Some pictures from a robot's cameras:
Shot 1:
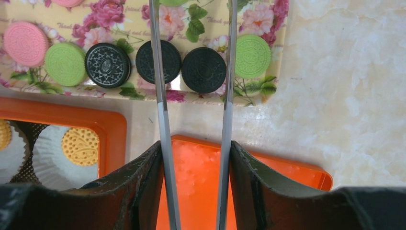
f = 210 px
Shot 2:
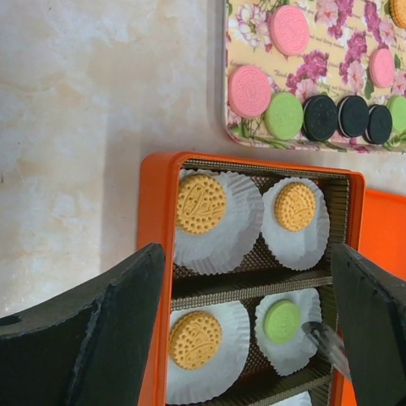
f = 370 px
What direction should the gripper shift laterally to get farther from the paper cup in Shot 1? Right
